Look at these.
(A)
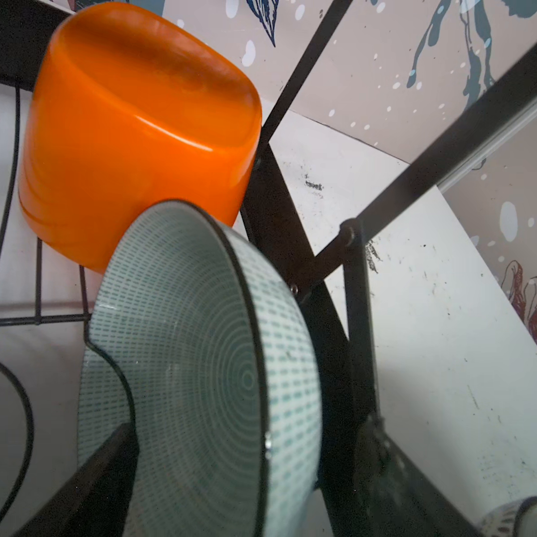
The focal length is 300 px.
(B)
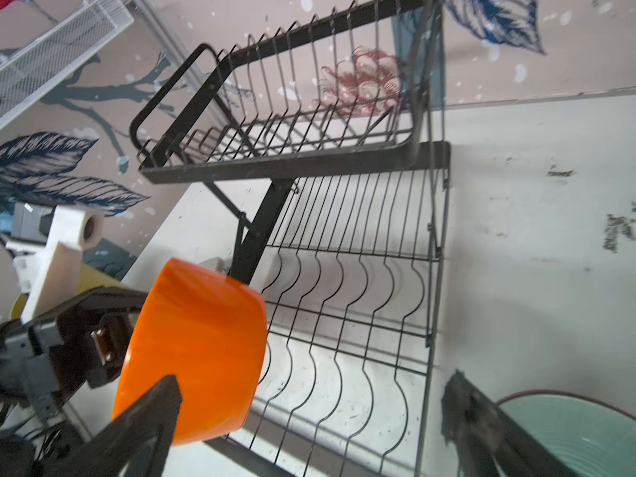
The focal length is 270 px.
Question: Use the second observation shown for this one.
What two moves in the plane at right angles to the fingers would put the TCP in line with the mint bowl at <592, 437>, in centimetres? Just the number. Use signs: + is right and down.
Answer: (+15.8, +7.5)

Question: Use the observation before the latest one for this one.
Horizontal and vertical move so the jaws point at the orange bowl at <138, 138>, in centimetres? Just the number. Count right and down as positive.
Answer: (-3.7, -7.6)

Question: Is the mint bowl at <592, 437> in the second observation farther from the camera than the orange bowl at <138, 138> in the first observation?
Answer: yes

